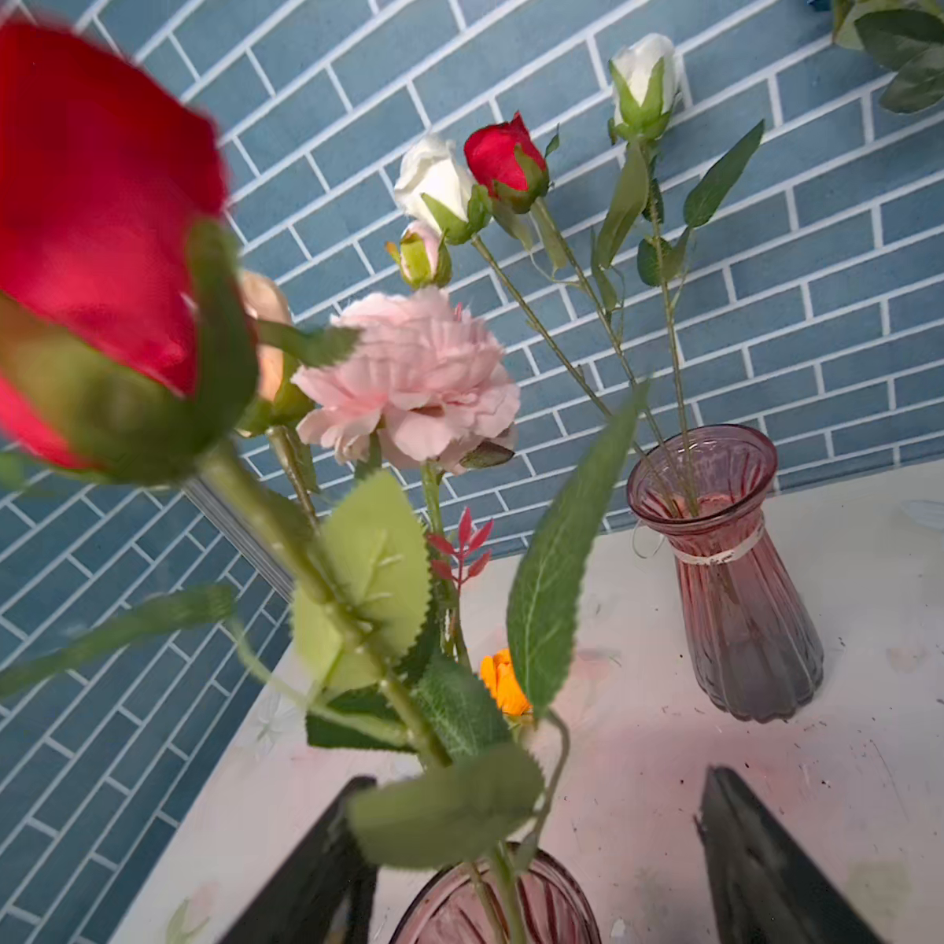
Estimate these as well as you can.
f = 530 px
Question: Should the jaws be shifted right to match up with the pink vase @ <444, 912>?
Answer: no

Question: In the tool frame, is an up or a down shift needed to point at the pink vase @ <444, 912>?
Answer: You'd move down.

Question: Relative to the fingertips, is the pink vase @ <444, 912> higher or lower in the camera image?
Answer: The pink vase @ <444, 912> is lower in the camera image.

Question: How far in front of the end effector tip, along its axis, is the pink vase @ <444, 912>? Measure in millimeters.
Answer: 66 millimeters from the fingertips.

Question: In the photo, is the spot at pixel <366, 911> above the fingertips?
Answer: No.

